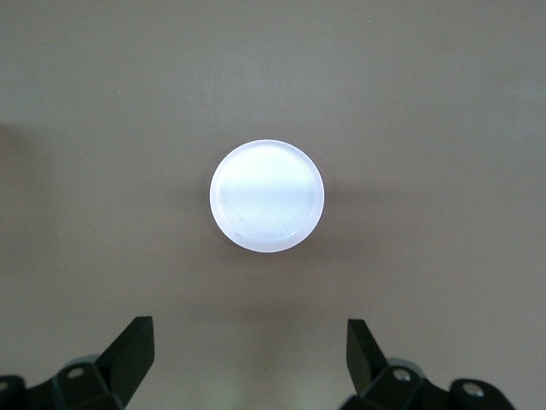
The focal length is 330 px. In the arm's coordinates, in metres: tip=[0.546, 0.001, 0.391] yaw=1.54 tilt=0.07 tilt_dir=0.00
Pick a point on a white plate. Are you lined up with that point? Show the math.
White plate: at (266, 187)
Spot straight below the gripper: (265, 199)
Gap right in the image ≈ 0.001 m
Gap up in the image ≈ 0.019 m
Image right, in the arm's axes = (cos(yaw), sin(yaw)) = (cos(1.54), sin(1.54)) = (0.031, 1.000)
Image up, in the arm's axes = (-sin(yaw), cos(yaw)) = (-1.000, 0.031)
Move = gap right × image right + gap up × image up = 0.001 × (0.031, 1.000) + 0.019 × (-1.000, 0.031) = (-0.019, 0.002) m
Target = tip + move = (0.546, 0.001) + (-0.019, 0.002) = (0.527, 0.003) m
Distance to move = √((-0.019)² + 0.002²) = 0.019 m
Lined up (within 0.02 m)? 0.019 < 0.02, so yes
